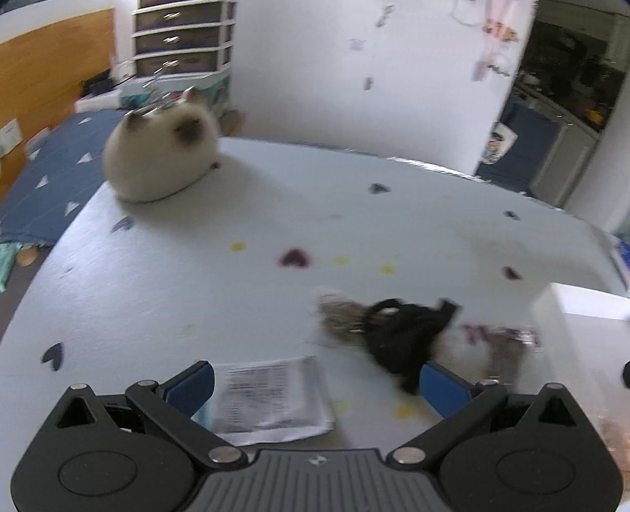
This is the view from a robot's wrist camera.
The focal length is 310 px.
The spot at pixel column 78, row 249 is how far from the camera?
~29.9 cm
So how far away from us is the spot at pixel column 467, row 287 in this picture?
~33.5 cm
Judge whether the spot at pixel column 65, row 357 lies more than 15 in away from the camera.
no
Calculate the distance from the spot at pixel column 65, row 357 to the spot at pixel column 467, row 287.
~43.4 cm
